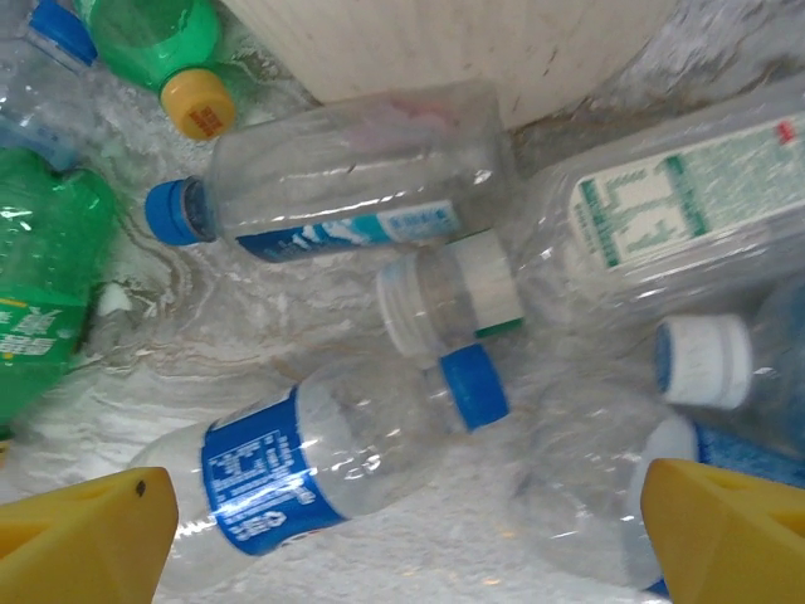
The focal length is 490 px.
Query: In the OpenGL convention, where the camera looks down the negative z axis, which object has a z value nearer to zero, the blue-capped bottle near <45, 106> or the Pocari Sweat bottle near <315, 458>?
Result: The Pocari Sweat bottle
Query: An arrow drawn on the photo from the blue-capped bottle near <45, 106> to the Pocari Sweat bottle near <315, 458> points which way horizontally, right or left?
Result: Right
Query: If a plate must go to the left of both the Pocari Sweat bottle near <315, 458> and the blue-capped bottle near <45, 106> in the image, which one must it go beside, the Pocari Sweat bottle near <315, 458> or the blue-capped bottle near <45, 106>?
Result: The blue-capped bottle
